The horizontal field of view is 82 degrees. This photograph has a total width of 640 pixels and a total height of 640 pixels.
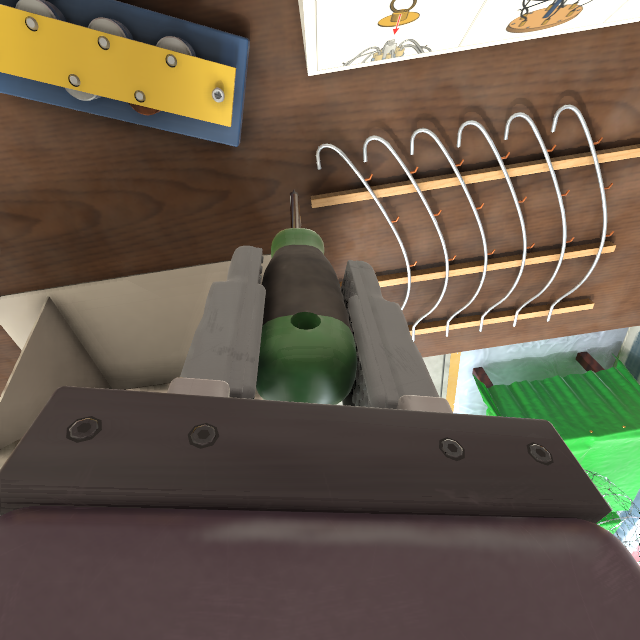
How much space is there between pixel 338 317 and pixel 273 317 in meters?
0.02

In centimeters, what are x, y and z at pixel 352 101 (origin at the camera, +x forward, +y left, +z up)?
(37.3, -3.3, 22.2)

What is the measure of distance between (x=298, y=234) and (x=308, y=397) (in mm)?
91

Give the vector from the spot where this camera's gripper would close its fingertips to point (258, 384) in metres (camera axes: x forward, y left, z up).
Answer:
(-0.044, 0.010, -0.034)

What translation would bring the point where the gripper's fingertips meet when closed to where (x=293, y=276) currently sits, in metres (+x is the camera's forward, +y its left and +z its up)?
(-0.023, 0.001, 0.000)

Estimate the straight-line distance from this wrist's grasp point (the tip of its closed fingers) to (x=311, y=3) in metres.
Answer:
0.24

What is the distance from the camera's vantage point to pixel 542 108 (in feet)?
1.28

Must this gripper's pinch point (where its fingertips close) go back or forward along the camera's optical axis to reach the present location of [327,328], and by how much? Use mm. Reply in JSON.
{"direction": "back", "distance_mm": 47}

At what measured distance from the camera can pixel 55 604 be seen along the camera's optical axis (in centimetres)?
3.9

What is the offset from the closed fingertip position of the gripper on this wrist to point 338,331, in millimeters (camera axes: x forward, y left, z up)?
(-46, -13, -18)

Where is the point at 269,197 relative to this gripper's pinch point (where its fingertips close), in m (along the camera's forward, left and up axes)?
(0.271, 0.050, 0.127)

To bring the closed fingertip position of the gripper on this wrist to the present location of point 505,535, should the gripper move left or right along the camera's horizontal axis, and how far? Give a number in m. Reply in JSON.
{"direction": "right", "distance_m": 0.035}

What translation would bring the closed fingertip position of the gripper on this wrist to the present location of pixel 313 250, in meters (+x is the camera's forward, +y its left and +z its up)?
(0.003, -0.005, 0.014)

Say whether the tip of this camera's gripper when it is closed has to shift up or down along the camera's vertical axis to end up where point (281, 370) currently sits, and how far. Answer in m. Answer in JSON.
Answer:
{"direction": "down", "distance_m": 0.029}

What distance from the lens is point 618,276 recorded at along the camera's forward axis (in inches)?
20.62

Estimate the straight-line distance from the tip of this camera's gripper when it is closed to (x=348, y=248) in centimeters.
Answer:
32.8

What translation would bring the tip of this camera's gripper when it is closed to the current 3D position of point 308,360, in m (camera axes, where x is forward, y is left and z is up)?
(-0.052, -0.005, -0.026)

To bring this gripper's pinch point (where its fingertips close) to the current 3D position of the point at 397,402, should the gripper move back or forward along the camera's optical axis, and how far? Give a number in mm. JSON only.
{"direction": "back", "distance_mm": 65}

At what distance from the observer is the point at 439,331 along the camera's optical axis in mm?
560
